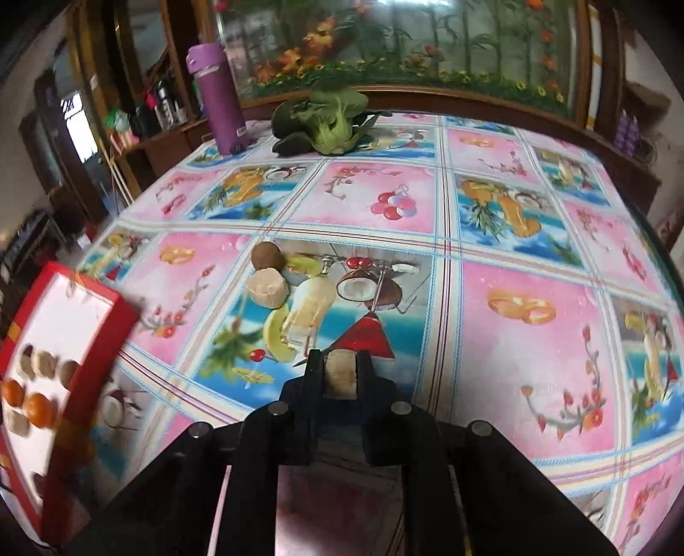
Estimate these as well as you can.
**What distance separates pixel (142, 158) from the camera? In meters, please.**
1.411

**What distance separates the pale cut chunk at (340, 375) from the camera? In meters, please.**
0.110

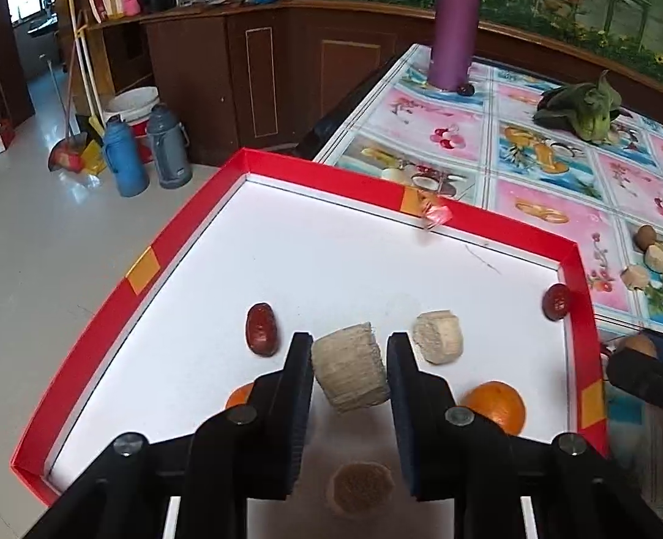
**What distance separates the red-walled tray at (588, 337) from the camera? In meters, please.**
0.184

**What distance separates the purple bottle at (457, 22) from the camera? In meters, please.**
0.401

